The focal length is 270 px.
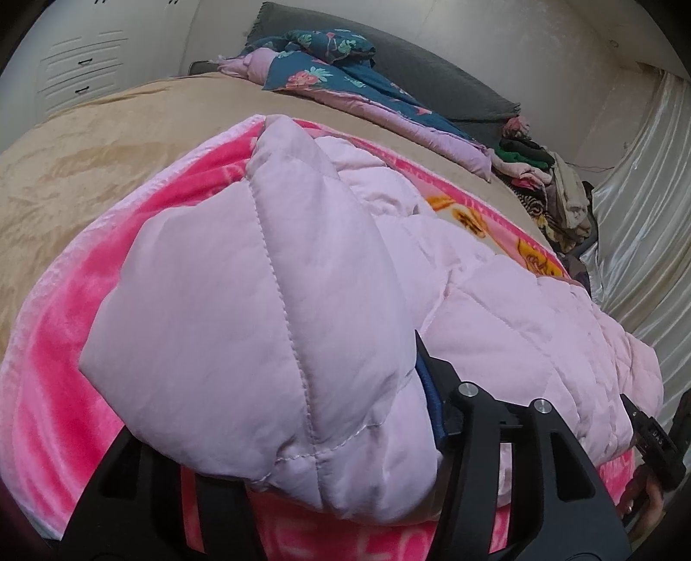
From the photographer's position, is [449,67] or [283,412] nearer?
[283,412]

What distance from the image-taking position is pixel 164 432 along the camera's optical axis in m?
0.042

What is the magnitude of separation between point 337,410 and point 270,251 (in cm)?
4.1

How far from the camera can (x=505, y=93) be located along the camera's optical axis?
1.527m

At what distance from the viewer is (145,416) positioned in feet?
0.134

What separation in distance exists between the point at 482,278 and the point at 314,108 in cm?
103.1

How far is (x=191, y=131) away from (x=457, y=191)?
0.678 meters

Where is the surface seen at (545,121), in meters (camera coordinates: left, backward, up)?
(-1.784, -1.562, 1.368)

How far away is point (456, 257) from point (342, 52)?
1415 millimetres

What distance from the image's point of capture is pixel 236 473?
4.7cm

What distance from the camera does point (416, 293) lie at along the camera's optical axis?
0.446 feet

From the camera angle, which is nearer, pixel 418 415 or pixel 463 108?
pixel 418 415

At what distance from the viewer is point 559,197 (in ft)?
4.309

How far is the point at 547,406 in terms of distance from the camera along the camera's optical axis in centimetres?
6.2

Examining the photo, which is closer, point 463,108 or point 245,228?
point 245,228

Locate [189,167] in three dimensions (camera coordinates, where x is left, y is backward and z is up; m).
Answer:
(0.219, -0.306, 0.151)

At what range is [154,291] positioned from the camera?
51 millimetres

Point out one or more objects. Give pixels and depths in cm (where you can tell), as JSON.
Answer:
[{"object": "shiny curtain", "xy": [638, 207]}, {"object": "puffy pink jacket", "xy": [268, 311], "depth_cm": 5.7}, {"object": "tan bed cover", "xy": [108, 143]}, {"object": "blue flower quilt", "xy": [337, 73], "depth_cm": 101.0}]
